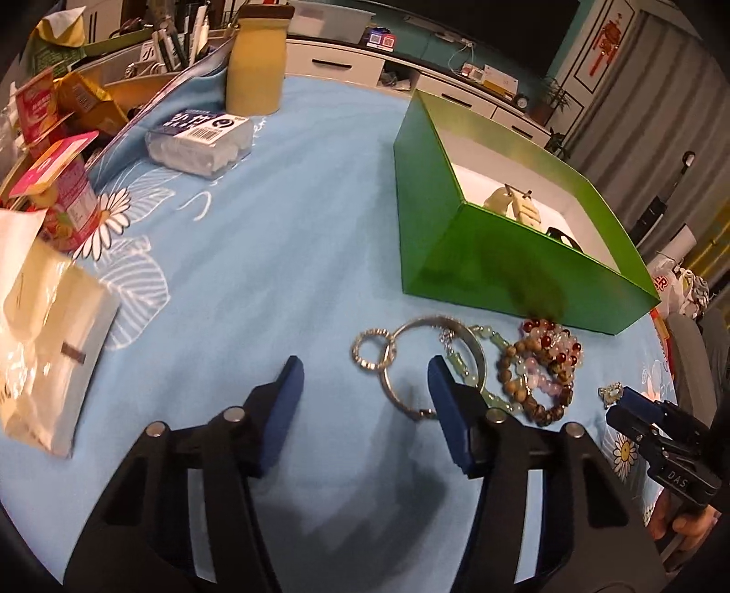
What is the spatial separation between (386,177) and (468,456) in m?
0.224

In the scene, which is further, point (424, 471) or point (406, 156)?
point (406, 156)

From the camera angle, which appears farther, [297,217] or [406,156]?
[406,156]

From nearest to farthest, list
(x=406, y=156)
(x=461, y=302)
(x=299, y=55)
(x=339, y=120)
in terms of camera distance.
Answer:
1. (x=461, y=302)
2. (x=406, y=156)
3. (x=339, y=120)
4. (x=299, y=55)

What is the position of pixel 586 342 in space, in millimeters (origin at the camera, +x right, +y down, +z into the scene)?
(206, 50, 196)

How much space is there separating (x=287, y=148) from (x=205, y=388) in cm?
20.7

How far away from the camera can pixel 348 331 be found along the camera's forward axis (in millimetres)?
143

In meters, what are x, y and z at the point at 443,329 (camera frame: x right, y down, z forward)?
(0.047, 0.024, 0.160)

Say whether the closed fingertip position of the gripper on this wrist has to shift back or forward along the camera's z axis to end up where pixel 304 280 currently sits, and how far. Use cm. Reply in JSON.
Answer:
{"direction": "forward", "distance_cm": 2.2}

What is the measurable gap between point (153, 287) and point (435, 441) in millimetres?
169

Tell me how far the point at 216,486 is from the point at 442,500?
0.356 feet

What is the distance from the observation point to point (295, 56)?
1158 millimetres

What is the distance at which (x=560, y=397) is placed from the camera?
0.487 ft

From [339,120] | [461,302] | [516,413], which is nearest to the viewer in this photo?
[516,413]

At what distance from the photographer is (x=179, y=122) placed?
0.551 ft

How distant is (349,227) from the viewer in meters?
0.185

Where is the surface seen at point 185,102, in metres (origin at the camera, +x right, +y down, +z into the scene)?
(-0.170, -0.177, 0.180)

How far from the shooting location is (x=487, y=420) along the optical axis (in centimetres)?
7.2

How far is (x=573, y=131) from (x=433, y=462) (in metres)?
2.972

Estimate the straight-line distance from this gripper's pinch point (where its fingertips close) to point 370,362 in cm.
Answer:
0.8

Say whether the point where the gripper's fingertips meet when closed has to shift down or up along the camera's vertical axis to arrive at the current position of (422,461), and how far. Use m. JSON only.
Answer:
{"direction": "down", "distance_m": 0.048}

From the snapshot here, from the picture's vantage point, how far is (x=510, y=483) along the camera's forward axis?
0.048 metres

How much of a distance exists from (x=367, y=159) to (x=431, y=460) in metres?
0.243

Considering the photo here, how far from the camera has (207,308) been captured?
127mm

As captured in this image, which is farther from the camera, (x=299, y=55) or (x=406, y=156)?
(x=299, y=55)

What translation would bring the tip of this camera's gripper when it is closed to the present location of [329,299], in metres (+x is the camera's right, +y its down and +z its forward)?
(-0.019, -0.029, 0.020)

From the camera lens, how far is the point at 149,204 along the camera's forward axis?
0.489 feet
